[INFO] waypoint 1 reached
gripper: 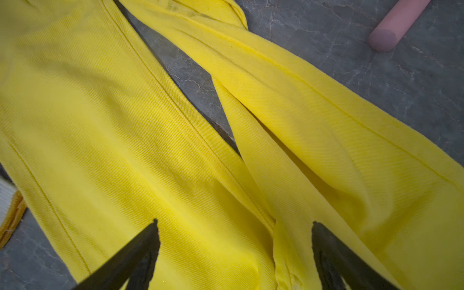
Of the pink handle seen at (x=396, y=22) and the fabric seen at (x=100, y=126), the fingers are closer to the fabric.
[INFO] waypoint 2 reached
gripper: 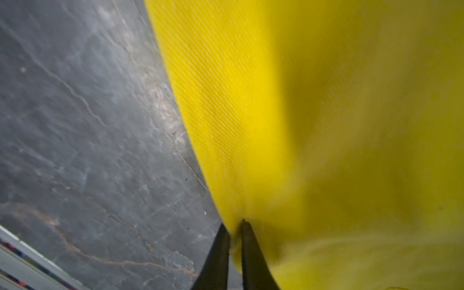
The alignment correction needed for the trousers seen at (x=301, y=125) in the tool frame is 33 millimetres to the right and 59 millimetres up.
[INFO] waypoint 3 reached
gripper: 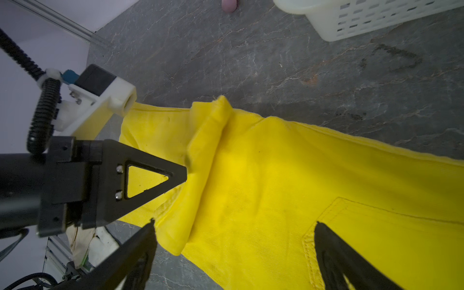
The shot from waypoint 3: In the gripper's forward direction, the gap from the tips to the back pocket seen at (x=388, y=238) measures 33 millimetres.
